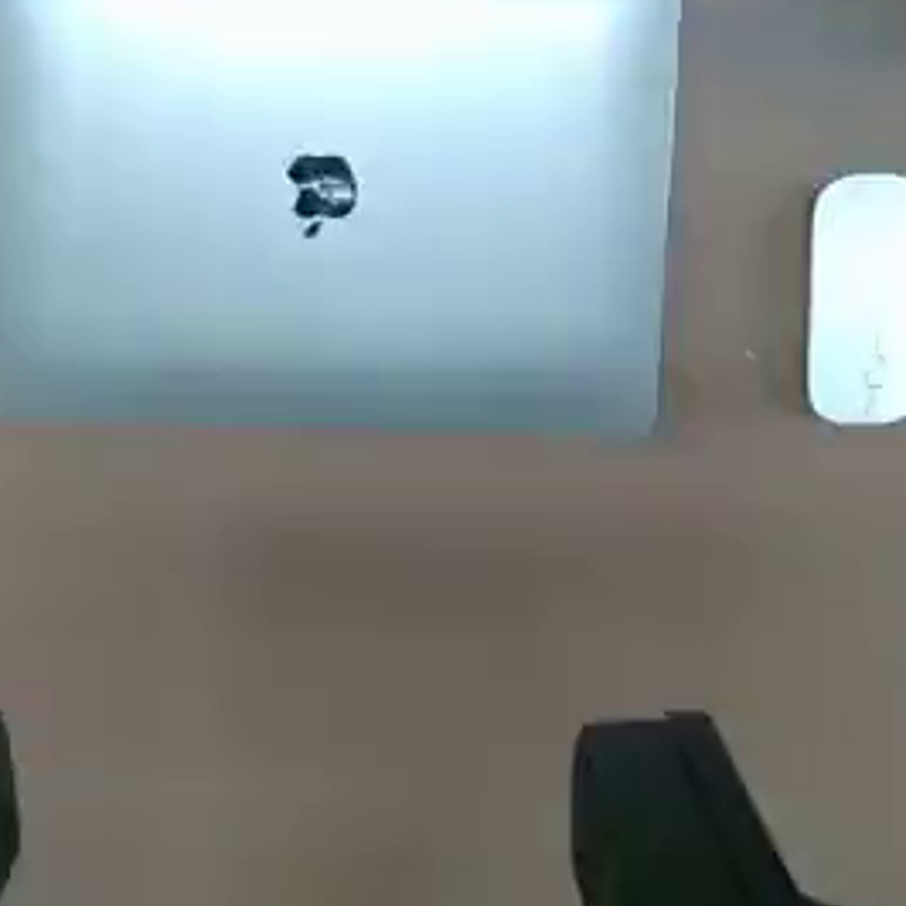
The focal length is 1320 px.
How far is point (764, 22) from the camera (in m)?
0.57
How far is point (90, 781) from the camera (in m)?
0.63
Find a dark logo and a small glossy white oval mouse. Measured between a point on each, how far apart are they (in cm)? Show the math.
Dark logo: at (325, 192), depth ≈ 58.0 cm
Small glossy white oval mouse: at (870, 294), depth ≈ 58.0 cm
Gap in the image plane ≈ 24.4 cm
Depth gap = 58.0 − 58.0 = 0.0 cm
Distance = √(gap in the image plane² + depth gap²) = √(24.4² + 0.0²) = 24.4 cm
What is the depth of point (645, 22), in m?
0.57
